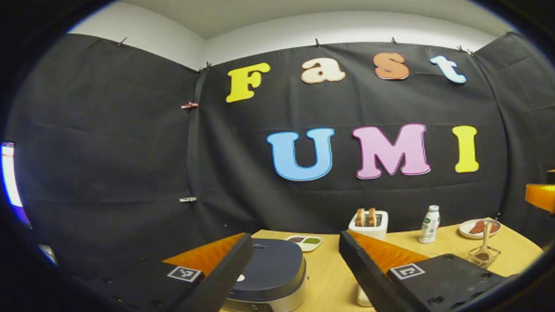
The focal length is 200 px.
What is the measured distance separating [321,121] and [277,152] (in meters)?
0.279

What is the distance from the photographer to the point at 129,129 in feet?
2.685

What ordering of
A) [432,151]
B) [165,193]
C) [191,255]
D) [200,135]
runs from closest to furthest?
1. [191,255]
2. [432,151]
3. [165,193]
4. [200,135]

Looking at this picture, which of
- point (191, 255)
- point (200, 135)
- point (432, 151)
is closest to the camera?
point (191, 255)

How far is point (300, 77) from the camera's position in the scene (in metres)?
0.992

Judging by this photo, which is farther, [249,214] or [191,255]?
[249,214]

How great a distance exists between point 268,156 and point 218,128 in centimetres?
38.1

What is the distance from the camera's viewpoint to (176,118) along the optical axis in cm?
109.2

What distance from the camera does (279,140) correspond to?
0.985m

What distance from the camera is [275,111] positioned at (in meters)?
1.008

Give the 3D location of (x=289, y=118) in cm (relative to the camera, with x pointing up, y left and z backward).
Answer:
(22.1, -5.9, -98.1)

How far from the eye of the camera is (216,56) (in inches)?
52.79

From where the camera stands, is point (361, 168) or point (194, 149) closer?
point (361, 168)

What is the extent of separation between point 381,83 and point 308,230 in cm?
94.0

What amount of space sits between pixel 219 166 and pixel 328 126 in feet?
2.156

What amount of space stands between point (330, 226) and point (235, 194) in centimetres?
54.2

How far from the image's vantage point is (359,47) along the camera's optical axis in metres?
0.893

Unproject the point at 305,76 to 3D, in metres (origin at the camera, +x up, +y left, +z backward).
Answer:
(0.501, -0.145, -0.981)

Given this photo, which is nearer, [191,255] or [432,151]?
[191,255]

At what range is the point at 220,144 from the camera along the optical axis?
1098 millimetres

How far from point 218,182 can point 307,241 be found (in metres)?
0.647

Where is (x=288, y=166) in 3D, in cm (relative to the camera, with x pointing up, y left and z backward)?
(-6.2, -5.6, -96.4)

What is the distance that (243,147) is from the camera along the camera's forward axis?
1.059m
